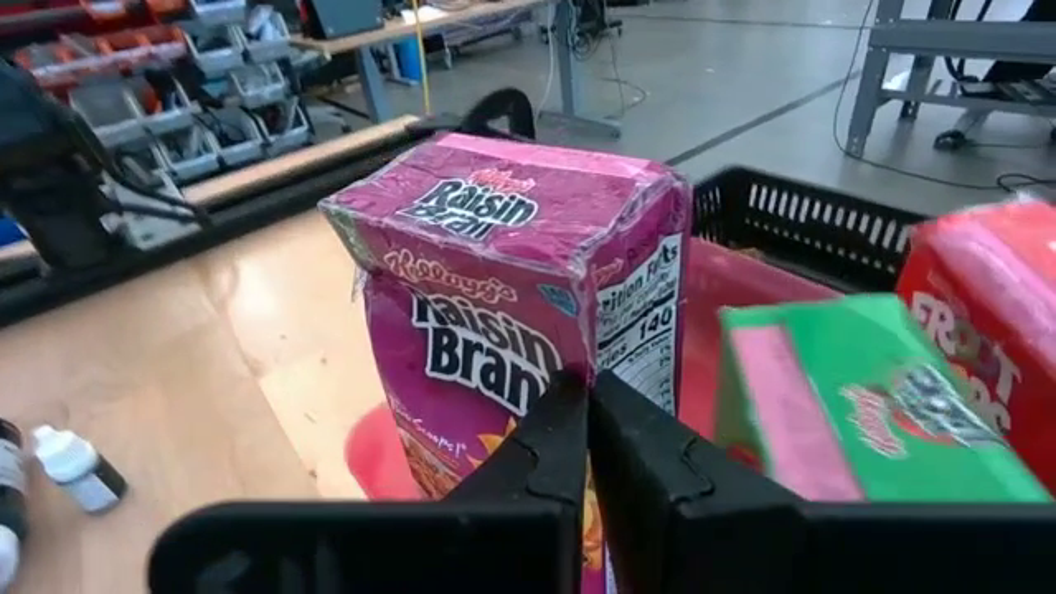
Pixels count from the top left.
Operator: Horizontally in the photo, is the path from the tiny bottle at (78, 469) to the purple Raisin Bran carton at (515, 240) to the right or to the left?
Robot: right
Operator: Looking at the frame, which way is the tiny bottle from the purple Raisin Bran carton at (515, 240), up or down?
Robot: down
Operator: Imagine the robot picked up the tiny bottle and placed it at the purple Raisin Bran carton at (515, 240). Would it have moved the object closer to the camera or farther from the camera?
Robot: closer
